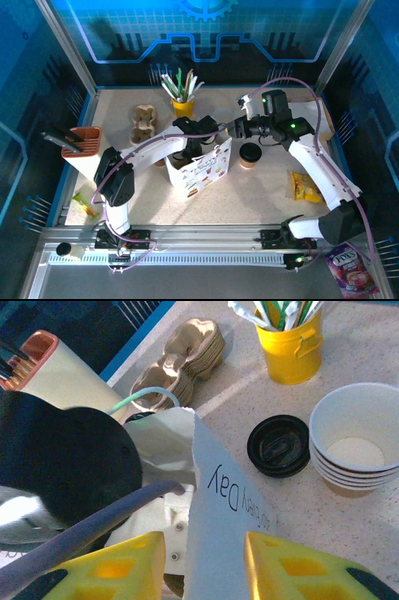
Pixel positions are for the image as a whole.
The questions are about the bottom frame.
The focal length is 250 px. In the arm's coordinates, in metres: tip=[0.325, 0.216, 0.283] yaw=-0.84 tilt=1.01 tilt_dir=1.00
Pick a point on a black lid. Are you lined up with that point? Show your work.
Black lid: pixel (278, 445)
Going straight down, the gripper lands at: (287, 572)
Error right in the image ≈ 0.019 m (as if seen from straight overhead; perspective puts the point's pixel left of the landing spot)
Error up in the image ≈ 0.166 m
Image right, in the arm's axes = (cos(yaw), sin(yaw)) = (cos(-0.84), sin(-0.84)) = (0.667, -0.745)
Image up, in the arm's axes = (-sin(yaw), cos(yaw)) = (0.745, 0.667)
Move = error right × image right + error up × image up = 0.019 × (0.667, -0.745) + 0.166 × (0.745, 0.667) = (0.136, 0.097) m
New position = tip + move = (0.325, 0.216) + (0.136, 0.097) = (0.461, 0.313) m
Distance to move = √(0.136² + 0.097²) = 0.167 m
Lined up (within 0.02 m)? 0.167 ≥ 0.02, so no
